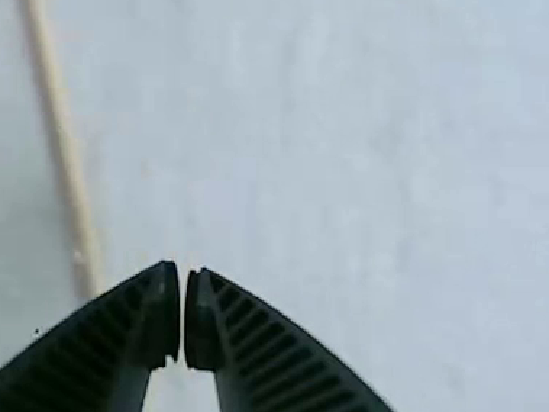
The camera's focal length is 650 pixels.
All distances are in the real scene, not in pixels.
As the crow flies, the spot at x=522, y=92 to the spot at x=475, y=171 is 0.028 meters.
The real-world distance between the spot at x=442, y=311 and the spot at x=319, y=166 is approximately 0.054 meters.
The scene depth at the spot at x=522, y=92 is 0.200 meters.
The picture puts the spot at x=442, y=311 at a depth of 0.190 meters.
From the look of it, the spot at x=64, y=44 is 0.177 meters from the camera.
The camera sees the spot at x=220, y=244 at a depth of 0.180 meters.
Along the camera's viewing axis, the spot at x=319, y=166 is 0.187 meters out.
The spot at x=241, y=79 has a depth from the camera of 0.185 meters.
